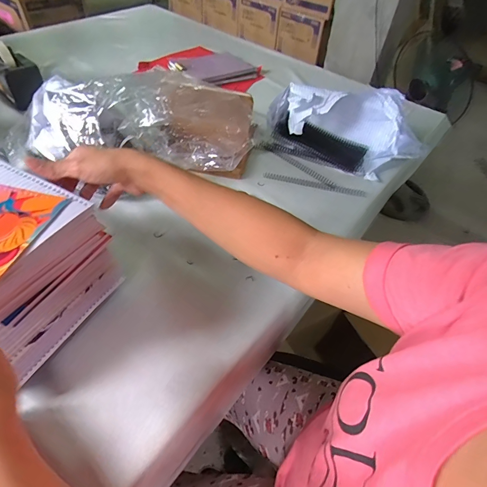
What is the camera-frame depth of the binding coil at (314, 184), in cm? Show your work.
Edges: (263, 174), (366, 194)
Physical size across the line of sight ≈ 21.9 cm
Apparent size = √((366 − 263)² + (194 − 174)²) = 105 px
Focal length ≈ 330 px
Depth = focal length × physical size ÷ apparent size = 330 × 21.9 ÷ 105 = 68.8 cm
